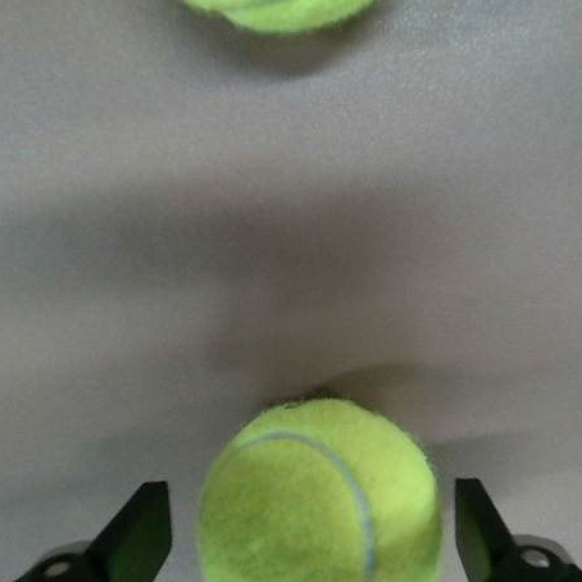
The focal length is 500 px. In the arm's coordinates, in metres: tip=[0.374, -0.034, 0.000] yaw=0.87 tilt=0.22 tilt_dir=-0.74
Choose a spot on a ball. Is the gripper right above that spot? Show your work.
Ball: at (317, 507)
Where the gripper would land: (313, 475)
Offset right in the picture ~ 0.005 m
Offset up in the picture ~ 0.030 m, ignoring height (the point only appears below the landing spot because of the viewpoint)
Picture right, in the arm's axes = (cos(yaw), sin(yaw)) = (cos(0.87), sin(0.87)) = (0.645, 0.764)
Picture up, in the arm's axes = (-sin(yaw), cos(yaw)) = (-0.764, 0.645)
Move = offset right * picture right + offset up * picture up = 0.005 * (0.645, 0.764) + 0.030 * (-0.764, 0.645) = (-0.020, 0.023) m
Goal = tip + move = (0.374, -0.034) + (-0.020, 0.023) = (0.354, -0.011) m
Length of the move = sqrt((-0.020)**2 + 0.023**2) = 0.030 m
Lined up (within 0.02 m)? 0.030 >= 0.02, so no
